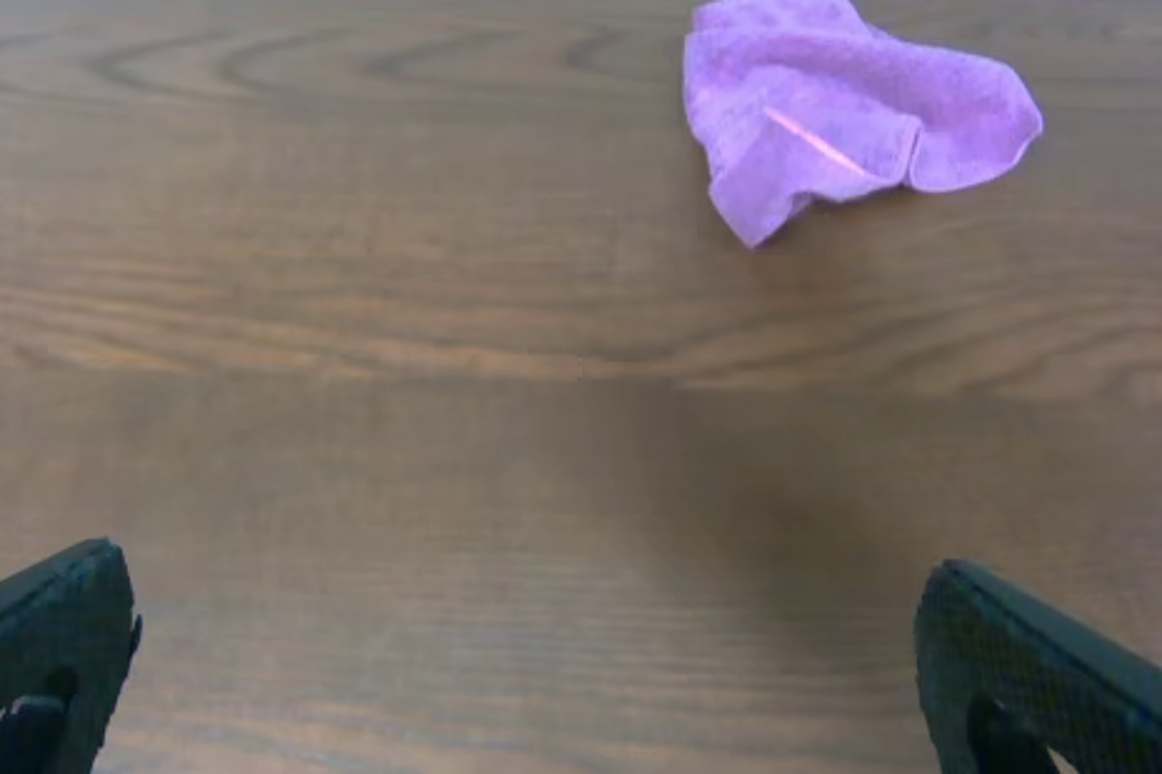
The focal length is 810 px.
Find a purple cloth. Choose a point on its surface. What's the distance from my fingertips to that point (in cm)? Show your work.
Where the fingertips would meet: at (517, 618), depth ≈ 9.5 cm
Purple cloth: at (840, 113), depth ≈ 47.0 cm
Forward = object depth − fingertip depth = 47.0 − 9.5 = 37.5 cm
Right of the fingertips ≈ 18.7 cm
Down from the fingertips ≈ -15.5 cm
Straight-line distance = √(forward² + right² + down²) = √(37.5² + 18.7² + (-15.5)²) = 44.7 cm
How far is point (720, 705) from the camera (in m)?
0.32
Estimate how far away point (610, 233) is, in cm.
46.6
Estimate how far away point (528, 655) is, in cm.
33.6
